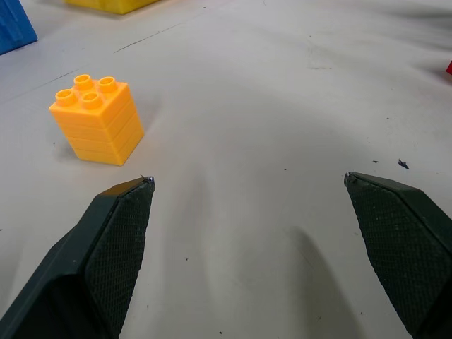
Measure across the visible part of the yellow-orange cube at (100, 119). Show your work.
True span ~ 4.0 cm
Endpoints: (67, 139), (133, 100)
Apparent span = sqrt((133 - 67)**2 + (139 - 100)**2) = 77 px
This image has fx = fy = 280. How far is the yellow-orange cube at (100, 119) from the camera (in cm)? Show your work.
Depth = focal length * true span / apparent span = 280 * 4.0 / 77 = 14.5 cm
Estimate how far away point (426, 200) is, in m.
0.07
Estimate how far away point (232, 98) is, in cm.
20.1
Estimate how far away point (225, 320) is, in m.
0.10
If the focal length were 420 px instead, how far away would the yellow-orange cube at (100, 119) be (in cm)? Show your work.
Depth = focal length * true span / apparent span = 420 * 4.0 / 77 = 21.8 cm
